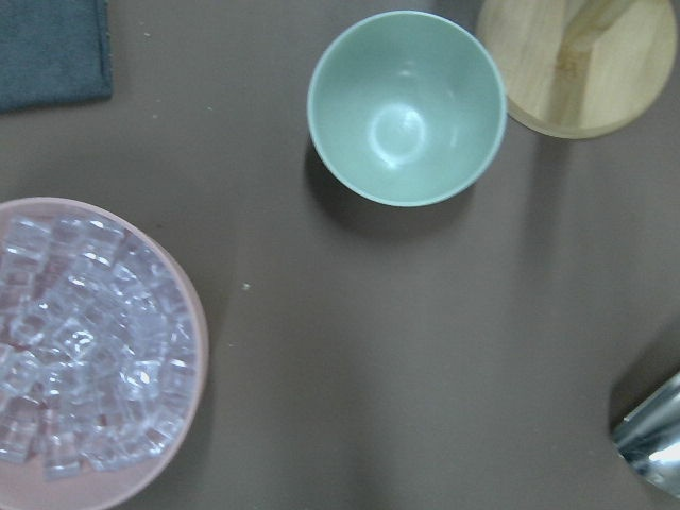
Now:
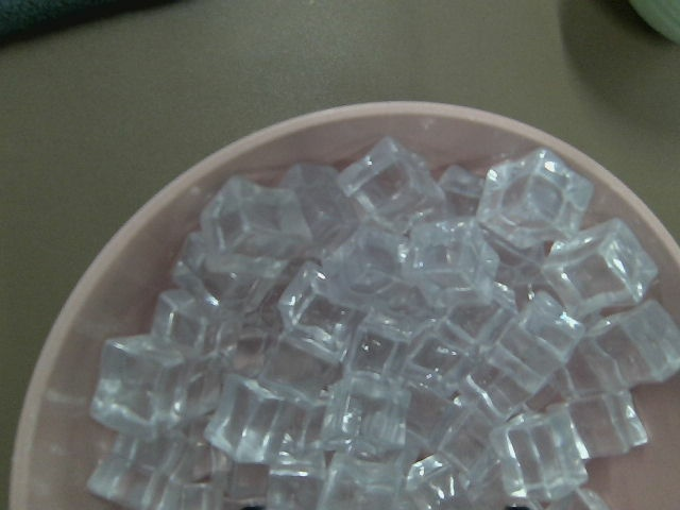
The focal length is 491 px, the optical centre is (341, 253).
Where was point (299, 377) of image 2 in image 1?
[55, 311]
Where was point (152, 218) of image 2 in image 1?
out of view
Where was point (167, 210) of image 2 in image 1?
out of view
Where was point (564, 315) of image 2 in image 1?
[161, 316]
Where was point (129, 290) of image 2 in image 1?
out of view
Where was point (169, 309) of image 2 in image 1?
out of view
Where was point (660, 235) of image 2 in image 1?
[182, 288]
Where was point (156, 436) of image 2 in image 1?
out of view
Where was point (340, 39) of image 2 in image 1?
[167, 139]
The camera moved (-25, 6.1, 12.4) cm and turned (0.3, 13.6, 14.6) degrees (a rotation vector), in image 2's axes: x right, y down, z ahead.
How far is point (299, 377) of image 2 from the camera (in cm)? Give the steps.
Match in image 1: (55, 311)
Lens distortion: small
With the camera's turn undone = (55, 311) rotated by (-0.3, -13.6, -14.6) degrees = (-98, 425)
Shift in x = -98 - 299 = -397 px
Pixels from centre = -98 - 341 = -439 px
Depth = (focal length * move right - pixels from centre * move ahead) / shift = (491 * (-25) - (-439) * 12.4) / (-397) = (-12275 - (-5443.6)) / (-397) = -6831.4 / (-397) = 17.2 cm
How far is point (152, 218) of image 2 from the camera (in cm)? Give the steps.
Match in image 1: out of view, so can't triangulate
Depth by eye ≈ 11.9 cm
